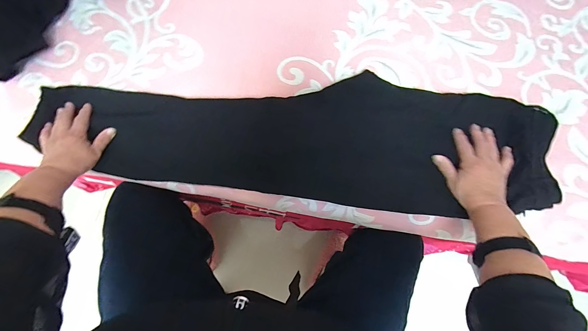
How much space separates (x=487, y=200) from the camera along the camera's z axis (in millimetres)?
423

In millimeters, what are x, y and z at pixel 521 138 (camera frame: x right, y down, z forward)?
(409, -49, 482)

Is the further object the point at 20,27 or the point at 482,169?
the point at 20,27

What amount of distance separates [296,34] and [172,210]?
450mm

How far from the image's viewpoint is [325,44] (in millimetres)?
547

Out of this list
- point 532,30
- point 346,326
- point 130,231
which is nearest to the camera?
point 346,326

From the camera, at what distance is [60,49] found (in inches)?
21.47

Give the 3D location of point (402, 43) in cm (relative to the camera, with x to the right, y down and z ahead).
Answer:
(22.1, -25.0, 54.6)

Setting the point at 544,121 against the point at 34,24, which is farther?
the point at 34,24

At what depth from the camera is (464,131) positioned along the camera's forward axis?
1.652 feet

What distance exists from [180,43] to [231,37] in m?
0.11

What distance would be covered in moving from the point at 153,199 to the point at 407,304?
532mm

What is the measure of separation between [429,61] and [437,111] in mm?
116

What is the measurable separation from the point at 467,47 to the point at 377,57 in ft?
0.61

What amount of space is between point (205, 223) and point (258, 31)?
0.60m

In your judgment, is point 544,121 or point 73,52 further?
point 73,52

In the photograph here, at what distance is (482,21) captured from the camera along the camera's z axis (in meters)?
0.56

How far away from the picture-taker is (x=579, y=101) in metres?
0.52

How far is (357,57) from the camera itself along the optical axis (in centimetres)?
54.1

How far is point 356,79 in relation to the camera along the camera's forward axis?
1.671 ft

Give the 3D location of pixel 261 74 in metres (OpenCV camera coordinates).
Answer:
(-0.064, -0.179, 0.528)

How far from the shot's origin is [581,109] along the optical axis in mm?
514

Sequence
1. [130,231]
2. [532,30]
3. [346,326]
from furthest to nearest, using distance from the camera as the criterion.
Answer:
1. [532,30]
2. [130,231]
3. [346,326]
